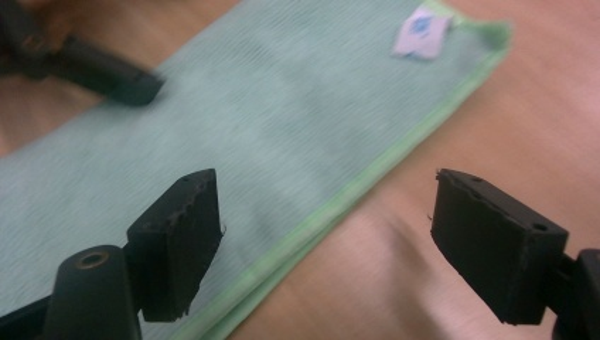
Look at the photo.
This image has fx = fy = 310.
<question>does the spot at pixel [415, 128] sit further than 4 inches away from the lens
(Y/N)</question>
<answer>Y</answer>
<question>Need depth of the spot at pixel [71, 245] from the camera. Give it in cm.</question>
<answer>13 centimeters</answer>
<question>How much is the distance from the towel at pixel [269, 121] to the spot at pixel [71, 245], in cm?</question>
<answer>10 centimeters</answer>
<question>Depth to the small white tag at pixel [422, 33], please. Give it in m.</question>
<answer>0.16 meters</answer>
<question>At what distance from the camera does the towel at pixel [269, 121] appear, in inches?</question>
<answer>6 inches</answer>
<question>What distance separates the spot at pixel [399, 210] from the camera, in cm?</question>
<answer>13 centimeters</answer>
